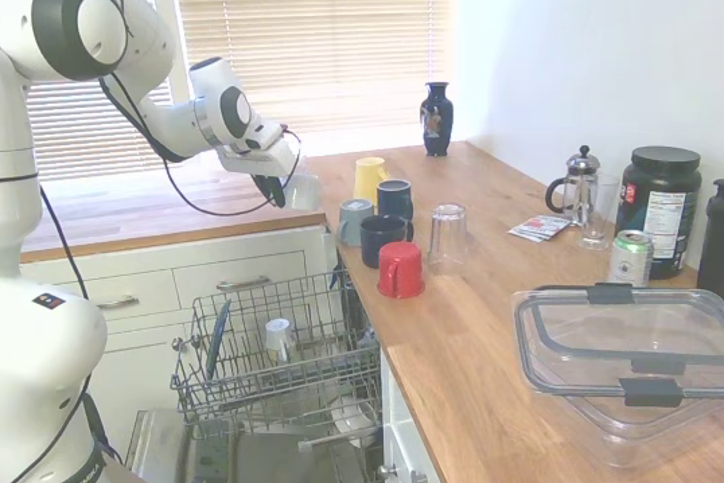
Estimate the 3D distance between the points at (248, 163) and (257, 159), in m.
0.036
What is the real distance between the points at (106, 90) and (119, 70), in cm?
8.8
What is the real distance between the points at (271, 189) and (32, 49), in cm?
63.8
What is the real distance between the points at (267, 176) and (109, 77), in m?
0.419
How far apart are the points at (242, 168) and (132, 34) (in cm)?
48.1
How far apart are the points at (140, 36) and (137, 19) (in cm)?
2.1
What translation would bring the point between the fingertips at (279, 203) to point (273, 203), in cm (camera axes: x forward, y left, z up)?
-0.7, 1.1, 0.0
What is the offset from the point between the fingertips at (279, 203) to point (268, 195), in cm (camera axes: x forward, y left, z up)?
-2.1, 2.1, 1.7
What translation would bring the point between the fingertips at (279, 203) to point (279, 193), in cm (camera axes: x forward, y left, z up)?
-3.1, -0.5, 2.2
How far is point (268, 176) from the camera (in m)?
1.120
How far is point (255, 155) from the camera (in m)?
1.081
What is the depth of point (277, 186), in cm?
115.2
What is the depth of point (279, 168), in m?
1.065
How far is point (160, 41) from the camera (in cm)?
71.3
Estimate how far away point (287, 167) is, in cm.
105.6
